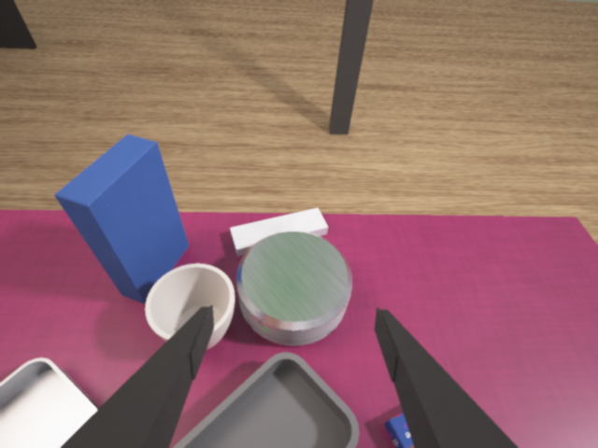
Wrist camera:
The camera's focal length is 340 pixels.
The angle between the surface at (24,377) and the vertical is 0 deg.
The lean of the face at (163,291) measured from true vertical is 8 deg.
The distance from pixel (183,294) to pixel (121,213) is 8 centimeters.
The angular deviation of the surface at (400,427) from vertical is 89 deg.
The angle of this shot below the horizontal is 49 deg.
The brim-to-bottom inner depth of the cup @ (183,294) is 4 centimeters.
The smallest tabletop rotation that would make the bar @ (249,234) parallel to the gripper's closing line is 20 deg.
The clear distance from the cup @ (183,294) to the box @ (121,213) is 2 centimeters.
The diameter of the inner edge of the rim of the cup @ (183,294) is 5 centimeters.
